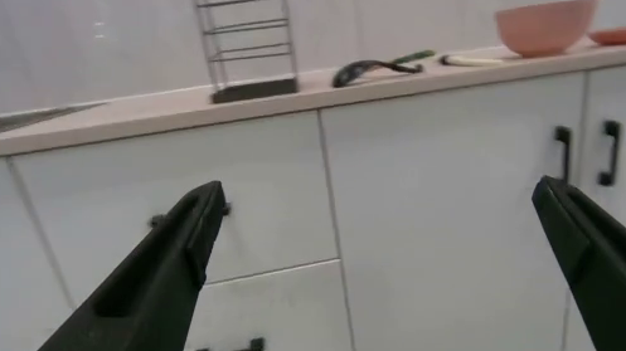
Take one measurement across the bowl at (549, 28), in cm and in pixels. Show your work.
Physical size ≈ 13.3 cm
Endpoints: (500, 36), (590, 23)
Apparent size = √((590 - 500)² + (36 - 23)²) = 91 px
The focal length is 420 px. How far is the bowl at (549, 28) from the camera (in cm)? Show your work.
Depth = focal length · physical size / apparent size = 420 · 13.3 / 91 = 61.4 cm
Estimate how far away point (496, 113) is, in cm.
59.3
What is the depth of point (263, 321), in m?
0.625
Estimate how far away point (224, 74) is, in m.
1.054
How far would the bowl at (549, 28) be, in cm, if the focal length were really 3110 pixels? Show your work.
Depth = focal length · physical size / apparent size = 3110 · 13.3 / 91 = 454.5 cm
